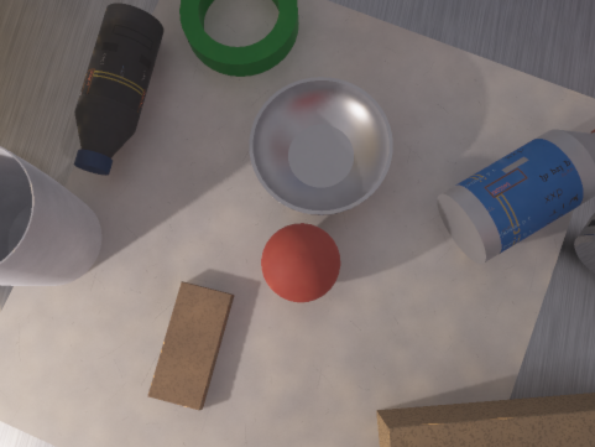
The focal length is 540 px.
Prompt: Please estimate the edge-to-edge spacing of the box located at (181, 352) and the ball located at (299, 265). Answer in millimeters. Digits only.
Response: 35

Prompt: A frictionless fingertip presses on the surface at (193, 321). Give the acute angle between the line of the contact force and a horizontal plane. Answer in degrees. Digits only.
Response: 90

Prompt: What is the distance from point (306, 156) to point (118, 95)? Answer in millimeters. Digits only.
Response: 172

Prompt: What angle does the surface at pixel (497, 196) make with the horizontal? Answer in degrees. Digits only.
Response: 11

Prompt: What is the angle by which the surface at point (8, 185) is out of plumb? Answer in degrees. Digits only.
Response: 4

